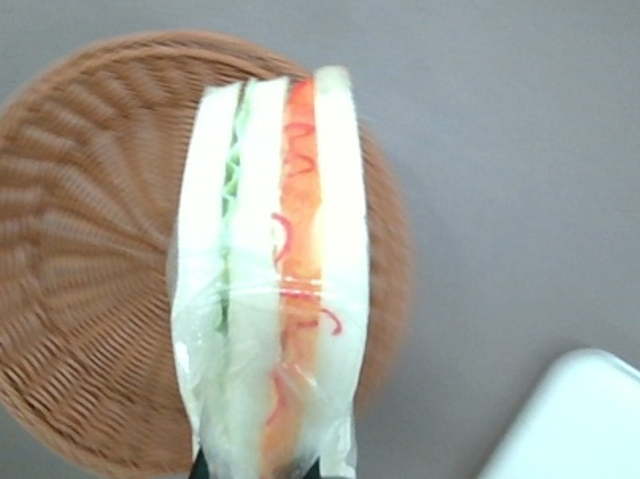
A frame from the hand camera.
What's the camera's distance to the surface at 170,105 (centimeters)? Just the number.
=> 41.8
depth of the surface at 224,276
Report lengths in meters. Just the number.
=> 0.144
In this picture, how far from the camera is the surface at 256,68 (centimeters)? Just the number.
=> 37.5
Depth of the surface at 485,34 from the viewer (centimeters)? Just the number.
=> 42.6
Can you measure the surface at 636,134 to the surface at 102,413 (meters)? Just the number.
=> 0.416
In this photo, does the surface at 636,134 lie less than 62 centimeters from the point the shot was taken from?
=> yes
